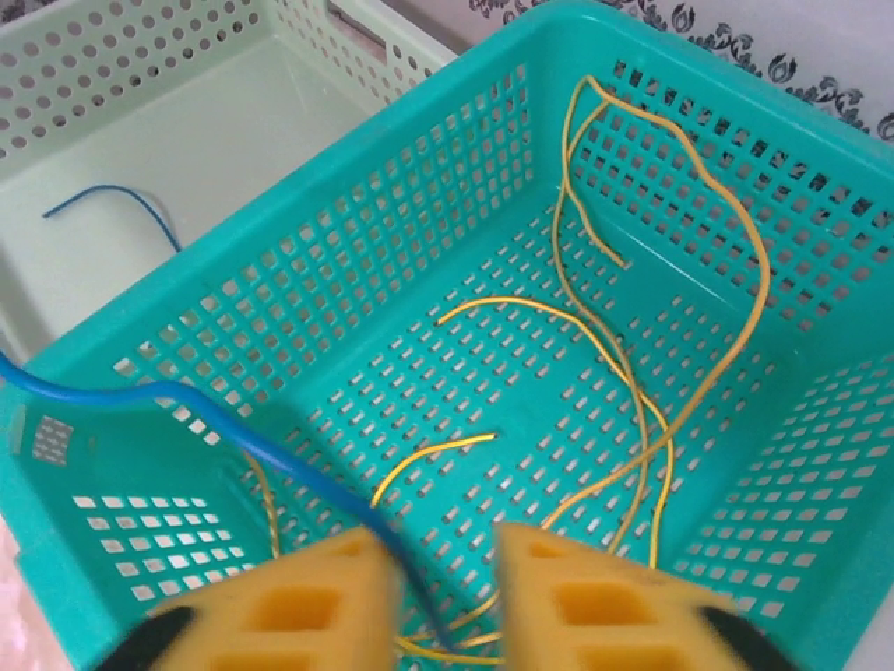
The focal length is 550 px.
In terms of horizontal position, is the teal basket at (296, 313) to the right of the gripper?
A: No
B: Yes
A: No
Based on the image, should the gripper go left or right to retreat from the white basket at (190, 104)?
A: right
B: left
A: right
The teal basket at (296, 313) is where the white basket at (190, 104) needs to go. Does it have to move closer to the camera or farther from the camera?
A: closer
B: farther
A: closer
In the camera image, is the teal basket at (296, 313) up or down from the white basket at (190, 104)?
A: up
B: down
B: down
